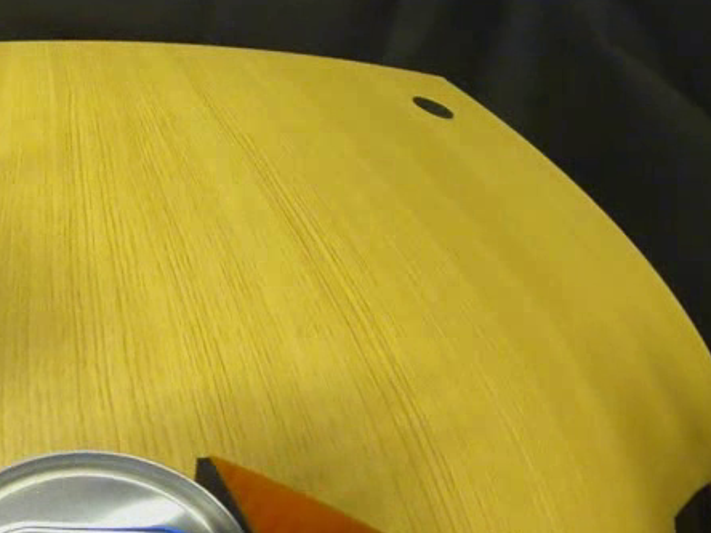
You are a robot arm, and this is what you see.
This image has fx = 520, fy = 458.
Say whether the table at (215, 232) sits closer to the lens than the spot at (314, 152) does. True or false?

True

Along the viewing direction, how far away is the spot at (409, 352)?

265 millimeters

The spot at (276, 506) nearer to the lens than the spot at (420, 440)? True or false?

True

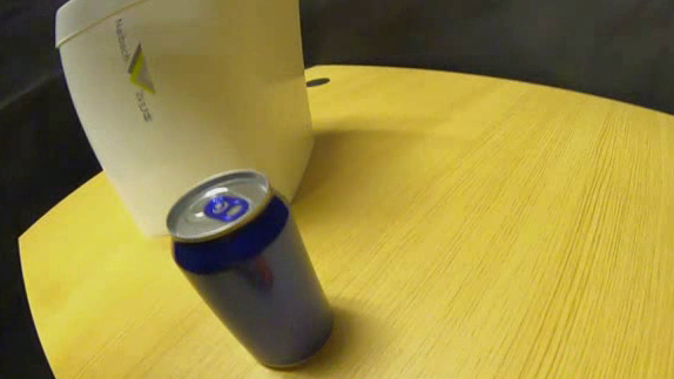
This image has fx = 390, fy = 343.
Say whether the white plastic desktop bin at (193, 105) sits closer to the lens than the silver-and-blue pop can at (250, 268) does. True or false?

False

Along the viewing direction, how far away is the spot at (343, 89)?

667 millimeters

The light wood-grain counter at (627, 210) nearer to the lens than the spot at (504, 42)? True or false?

True

